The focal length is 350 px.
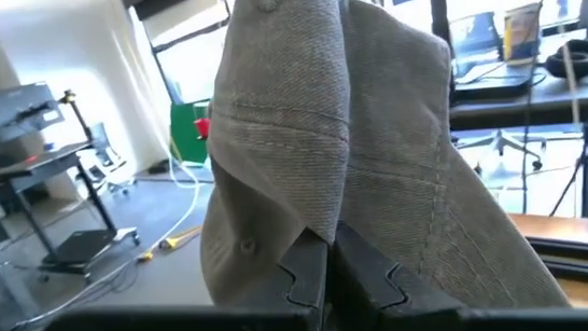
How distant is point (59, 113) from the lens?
2.718 meters

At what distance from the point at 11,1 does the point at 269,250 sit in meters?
4.788

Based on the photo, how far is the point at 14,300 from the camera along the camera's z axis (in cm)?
236.2

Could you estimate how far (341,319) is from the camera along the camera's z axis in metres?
0.083

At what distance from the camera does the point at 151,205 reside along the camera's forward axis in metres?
3.929

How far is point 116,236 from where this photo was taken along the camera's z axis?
115.72 inches

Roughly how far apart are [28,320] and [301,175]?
3.099 metres

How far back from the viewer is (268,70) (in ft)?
0.343

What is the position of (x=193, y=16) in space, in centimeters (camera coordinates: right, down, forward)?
(-117.6, -173.2, 411.7)

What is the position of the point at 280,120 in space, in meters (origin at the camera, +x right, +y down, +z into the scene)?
(-0.004, -0.013, 0.102)

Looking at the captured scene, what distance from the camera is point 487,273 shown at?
0.392 ft

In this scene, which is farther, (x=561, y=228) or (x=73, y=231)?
(x=73, y=231)

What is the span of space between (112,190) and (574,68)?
501.9 centimetres

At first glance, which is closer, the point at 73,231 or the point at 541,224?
the point at 541,224

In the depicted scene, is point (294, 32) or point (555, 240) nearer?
point (294, 32)

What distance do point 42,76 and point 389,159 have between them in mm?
4743

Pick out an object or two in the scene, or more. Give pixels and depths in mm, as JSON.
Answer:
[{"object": "dark stand", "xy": [67, 185], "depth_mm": 4114}, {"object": "grey cap", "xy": [346, 154], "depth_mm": 103}, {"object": "yellow container", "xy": [520, 32], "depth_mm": 990}]

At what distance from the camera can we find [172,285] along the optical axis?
7.626 ft
